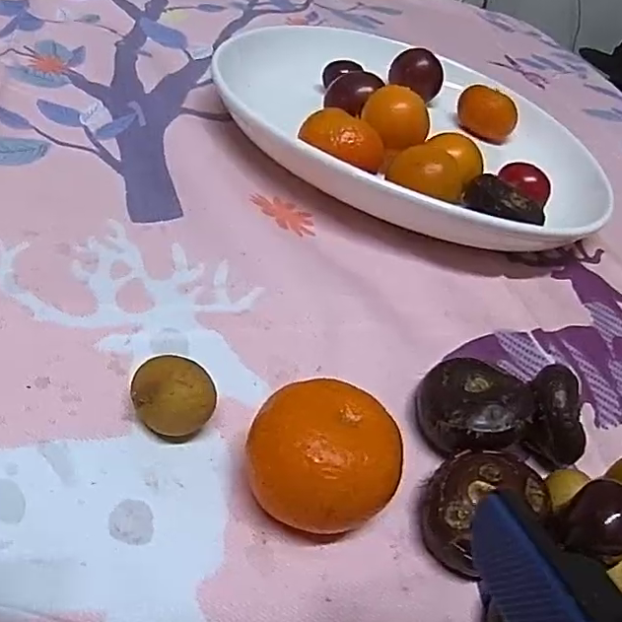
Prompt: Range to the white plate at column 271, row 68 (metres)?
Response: Its depth is about 0.369 m.

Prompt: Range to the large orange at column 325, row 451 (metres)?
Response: Its depth is about 0.153 m.

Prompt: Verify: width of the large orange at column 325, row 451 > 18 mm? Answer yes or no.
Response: yes

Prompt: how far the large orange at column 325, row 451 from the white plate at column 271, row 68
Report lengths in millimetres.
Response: My estimate is 296 mm.

